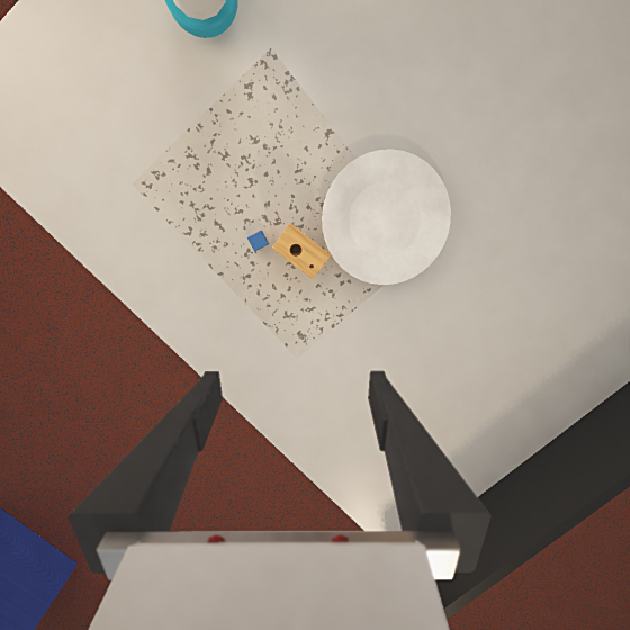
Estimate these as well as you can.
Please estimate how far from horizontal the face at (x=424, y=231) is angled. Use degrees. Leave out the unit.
21

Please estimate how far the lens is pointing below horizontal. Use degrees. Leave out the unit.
77

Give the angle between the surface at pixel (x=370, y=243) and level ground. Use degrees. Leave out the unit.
0

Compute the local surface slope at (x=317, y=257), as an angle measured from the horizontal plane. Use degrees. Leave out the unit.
0

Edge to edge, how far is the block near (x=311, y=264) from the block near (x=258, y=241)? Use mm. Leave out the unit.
8

